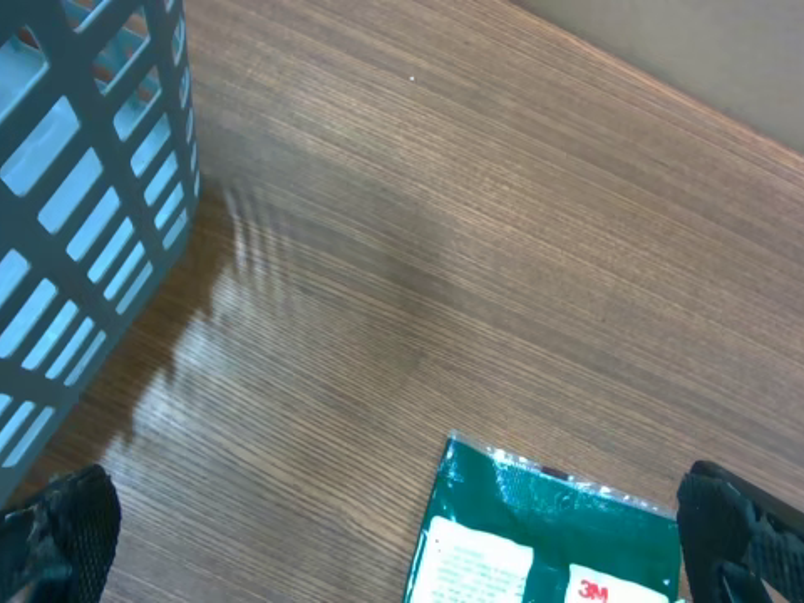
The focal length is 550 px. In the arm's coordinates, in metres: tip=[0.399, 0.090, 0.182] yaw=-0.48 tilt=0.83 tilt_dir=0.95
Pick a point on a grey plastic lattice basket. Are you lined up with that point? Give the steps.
Grey plastic lattice basket: at (34, 176)
Where the gripper would land, going straight down: (341, 506)
Error right in the picture ≈ -0.094 m
Error up in the picture ≈ 0.079 m
Picture right, in the arm's axes = (cos(yaw), sin(yaw)) = (cos(-0.48), sin(-0.48)) = (0.887, -0.462)
Picture up, in the arm's axes = (-sin(yaw), cos(yaw)) = (0.462, 0.887)
Move = error right × picture right + error up × picture up = -0.094 × (0.887, -0.462) + 0.079 × (0.462, 0.887) = (-0.047, 0.114) m
Target = tip + move = (0.399, 0.090) + (-0.047, 0.114) = (0.352, 0.204) m
Length of the move = √((-0.047)² + 0.114²) = 0.123 m
Lined up (within 0.02 m)? 0.123 ≥ 0.02, so no
